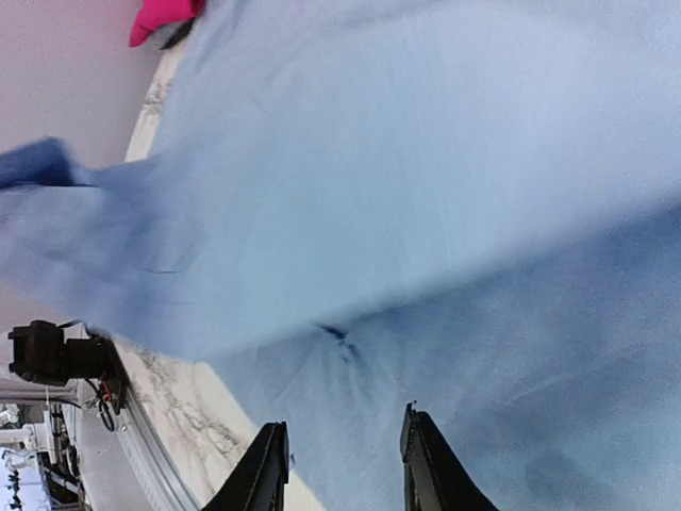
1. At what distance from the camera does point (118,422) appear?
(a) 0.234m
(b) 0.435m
b
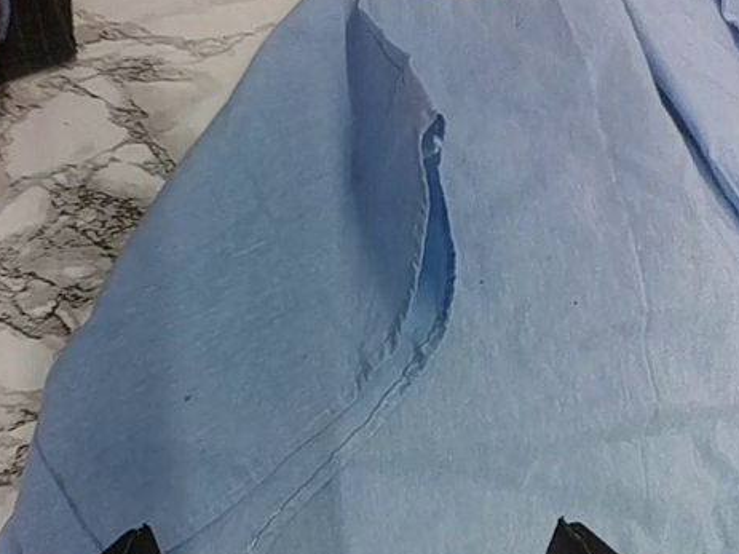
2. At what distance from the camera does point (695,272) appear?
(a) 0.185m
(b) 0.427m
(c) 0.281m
c
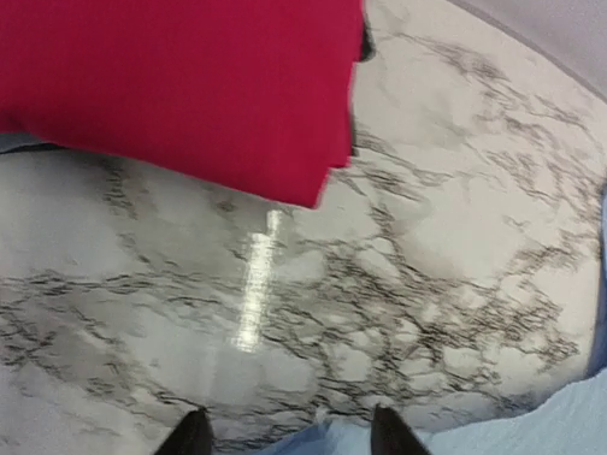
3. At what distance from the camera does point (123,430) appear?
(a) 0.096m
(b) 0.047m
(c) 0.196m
c
